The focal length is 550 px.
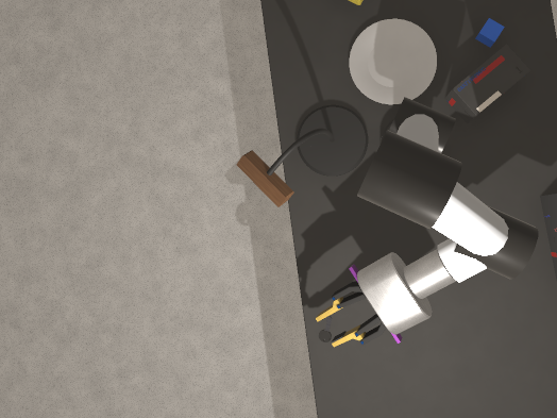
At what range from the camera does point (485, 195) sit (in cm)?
100.7

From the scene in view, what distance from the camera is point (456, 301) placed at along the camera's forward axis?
1.009 metres

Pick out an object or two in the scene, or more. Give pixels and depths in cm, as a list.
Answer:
- plate (392, 61): 103.2 cm
- cube (489, 32): 98.3 cm

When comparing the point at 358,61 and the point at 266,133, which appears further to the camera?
the point at 266,133

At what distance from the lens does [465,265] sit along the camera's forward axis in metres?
0.748

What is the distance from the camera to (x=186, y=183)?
5.962ft

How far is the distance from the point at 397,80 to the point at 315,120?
0.173 m

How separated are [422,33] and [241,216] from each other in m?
0.935

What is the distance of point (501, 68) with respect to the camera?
0.935m

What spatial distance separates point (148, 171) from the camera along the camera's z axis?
1835 millimetres

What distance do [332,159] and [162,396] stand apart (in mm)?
1155

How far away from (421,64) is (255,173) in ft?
1.420

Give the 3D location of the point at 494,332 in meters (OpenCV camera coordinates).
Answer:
(0.396, 0.225, 0.998)

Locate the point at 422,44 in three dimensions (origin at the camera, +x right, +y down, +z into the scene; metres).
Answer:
(0.270, -0.309, 1.018)

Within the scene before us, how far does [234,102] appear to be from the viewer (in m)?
1.804

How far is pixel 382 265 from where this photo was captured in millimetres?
803
